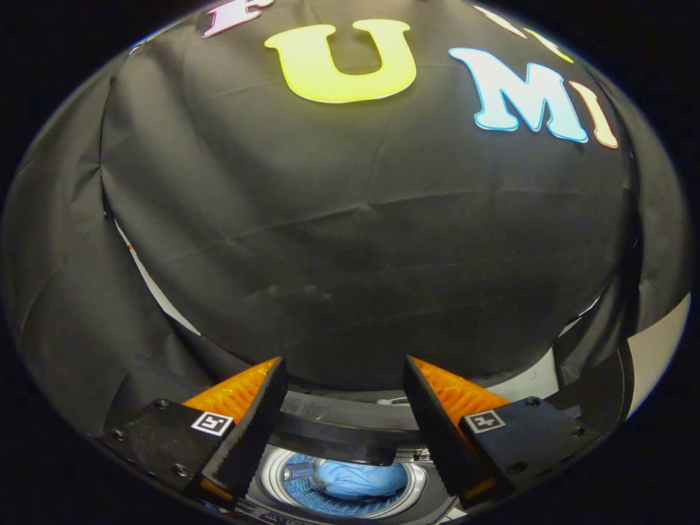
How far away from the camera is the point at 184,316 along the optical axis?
0.53 metres

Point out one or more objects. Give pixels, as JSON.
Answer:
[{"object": "dark lid", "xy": [335, 437]}]

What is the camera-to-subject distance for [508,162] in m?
0.44

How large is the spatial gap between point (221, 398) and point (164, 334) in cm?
57.2

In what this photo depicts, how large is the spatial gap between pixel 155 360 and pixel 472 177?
0.95m

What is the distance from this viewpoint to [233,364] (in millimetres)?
644

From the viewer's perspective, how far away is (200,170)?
15.71 inches

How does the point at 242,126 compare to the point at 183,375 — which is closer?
the point at 242,126

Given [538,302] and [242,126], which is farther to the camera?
[538,302]

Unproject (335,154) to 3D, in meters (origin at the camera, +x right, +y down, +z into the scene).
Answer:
(-0.030, -0.260, 0.457)

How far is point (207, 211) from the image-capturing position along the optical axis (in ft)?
1.45

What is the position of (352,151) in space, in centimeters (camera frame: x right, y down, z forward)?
(0.6, -27.1, 45.6)

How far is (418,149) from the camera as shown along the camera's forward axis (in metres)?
0.46

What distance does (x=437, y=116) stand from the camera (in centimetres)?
40.9

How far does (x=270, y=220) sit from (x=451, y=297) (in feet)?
1.79

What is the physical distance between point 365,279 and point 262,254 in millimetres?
266

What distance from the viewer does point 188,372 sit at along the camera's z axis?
489 mm

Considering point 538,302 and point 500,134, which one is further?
point 538,302
